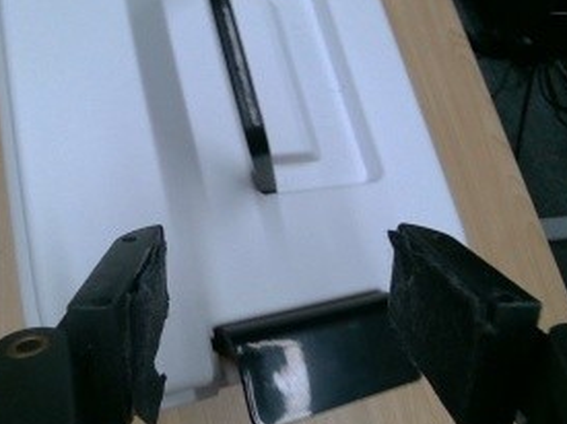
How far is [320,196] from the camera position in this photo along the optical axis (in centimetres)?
18.0

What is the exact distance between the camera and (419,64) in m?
0.45

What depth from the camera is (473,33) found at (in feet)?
5.08

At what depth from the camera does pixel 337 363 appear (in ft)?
0.49

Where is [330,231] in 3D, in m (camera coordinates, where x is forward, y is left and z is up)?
(0.176, -0.018, -0.008)

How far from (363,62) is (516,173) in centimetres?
30.3

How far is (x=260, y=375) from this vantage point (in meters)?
0.14

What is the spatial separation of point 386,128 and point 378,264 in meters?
0.07

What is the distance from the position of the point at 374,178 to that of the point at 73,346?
0.15 m

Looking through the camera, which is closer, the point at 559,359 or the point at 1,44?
the point at 559,359

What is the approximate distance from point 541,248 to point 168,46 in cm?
39.1

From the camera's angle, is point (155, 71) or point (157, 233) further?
point (155, 71)

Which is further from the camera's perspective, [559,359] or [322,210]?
[322,210]

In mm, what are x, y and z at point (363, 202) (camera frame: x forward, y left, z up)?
(187, -32, 4)

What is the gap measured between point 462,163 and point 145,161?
1.135 feet

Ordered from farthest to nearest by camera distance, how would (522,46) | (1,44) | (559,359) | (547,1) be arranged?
(522,46)
(547,1)
(1,44)
(559,359)

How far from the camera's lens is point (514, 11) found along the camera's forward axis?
1490 mm

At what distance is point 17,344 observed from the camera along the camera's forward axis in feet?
0.20

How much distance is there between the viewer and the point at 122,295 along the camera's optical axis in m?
0.07

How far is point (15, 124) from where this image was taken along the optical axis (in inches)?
5.73

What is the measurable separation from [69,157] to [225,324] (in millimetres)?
79

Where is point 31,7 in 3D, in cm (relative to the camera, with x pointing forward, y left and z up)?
(16.1, 9.4, 7.7)

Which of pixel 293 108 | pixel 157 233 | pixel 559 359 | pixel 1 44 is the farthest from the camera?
pixel 293 108
